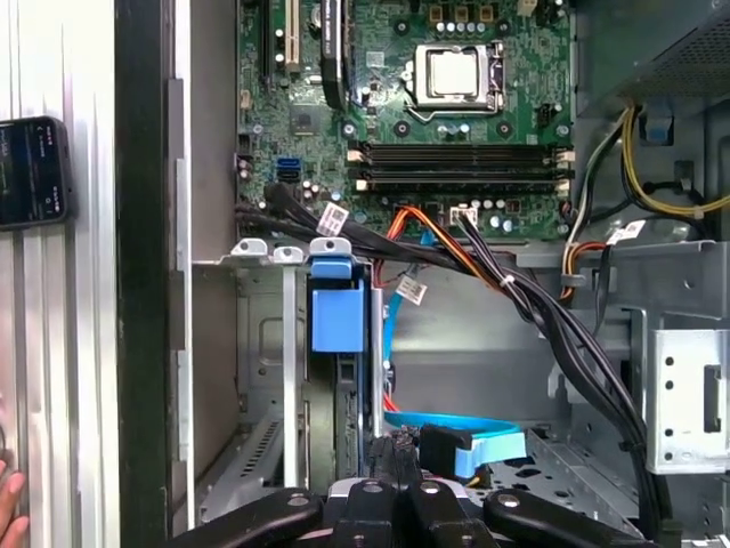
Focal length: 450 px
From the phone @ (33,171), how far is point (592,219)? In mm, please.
417 millimetres
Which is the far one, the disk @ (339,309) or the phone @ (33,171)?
the phone
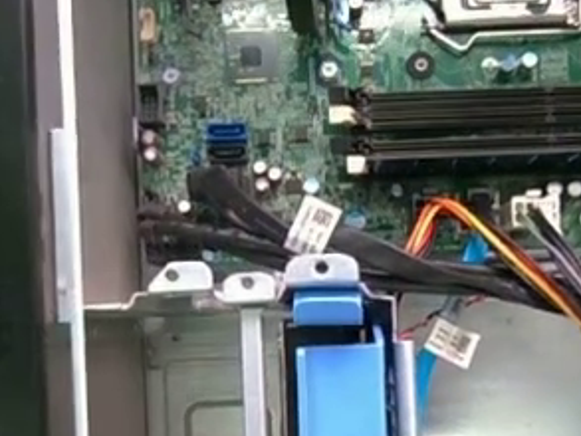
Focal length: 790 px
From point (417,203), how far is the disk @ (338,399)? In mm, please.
140 millimetres
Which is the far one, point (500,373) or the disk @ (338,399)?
point (500,373)
